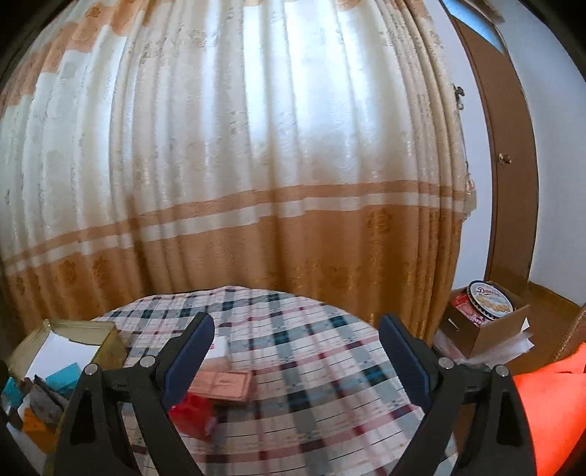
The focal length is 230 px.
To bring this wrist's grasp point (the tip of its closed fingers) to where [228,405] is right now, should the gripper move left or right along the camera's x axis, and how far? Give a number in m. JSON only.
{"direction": "left", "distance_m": 0.068}

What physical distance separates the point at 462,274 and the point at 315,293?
0.751 metres

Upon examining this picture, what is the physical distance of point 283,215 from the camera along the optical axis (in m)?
0.480

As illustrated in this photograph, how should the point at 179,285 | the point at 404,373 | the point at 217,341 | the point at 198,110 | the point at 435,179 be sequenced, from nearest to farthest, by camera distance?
the point at 404,373, the point at 217,341, the point at 198,110, the point at 179,285, the point at 435,179

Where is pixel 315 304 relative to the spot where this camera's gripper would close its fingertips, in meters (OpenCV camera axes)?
(0.030, 0.046, 0.220)

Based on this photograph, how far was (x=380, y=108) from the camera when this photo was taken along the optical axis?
0.493 m

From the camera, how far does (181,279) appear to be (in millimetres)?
465

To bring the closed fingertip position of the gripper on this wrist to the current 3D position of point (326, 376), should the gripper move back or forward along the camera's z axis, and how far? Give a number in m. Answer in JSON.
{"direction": "forward", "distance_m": 0.080}

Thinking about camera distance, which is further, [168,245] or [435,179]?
[435,179]

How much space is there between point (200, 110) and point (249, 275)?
37.7 cm

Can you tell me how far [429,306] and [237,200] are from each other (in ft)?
2.110

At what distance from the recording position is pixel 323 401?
17.9cm

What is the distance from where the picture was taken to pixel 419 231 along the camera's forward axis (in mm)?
533

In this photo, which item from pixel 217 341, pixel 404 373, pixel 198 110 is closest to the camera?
pixel 404 373

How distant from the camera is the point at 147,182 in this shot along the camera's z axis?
405mm

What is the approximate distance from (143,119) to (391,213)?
2.251ft

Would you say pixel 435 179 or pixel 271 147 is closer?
pixel 271 147

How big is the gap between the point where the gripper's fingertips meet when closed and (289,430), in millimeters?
120

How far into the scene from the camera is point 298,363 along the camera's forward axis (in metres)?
0.236

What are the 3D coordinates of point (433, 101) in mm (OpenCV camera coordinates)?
(397, -437, 448)

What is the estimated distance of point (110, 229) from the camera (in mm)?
457

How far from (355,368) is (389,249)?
478mm

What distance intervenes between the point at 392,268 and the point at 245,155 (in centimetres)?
49.9

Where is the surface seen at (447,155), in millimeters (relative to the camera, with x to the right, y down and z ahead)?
(426, -273, 484)

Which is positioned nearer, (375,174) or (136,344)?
(136,344)

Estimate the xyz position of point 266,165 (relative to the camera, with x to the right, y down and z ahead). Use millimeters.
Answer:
(-66, -196, 479)

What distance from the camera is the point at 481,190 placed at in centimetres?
74.4
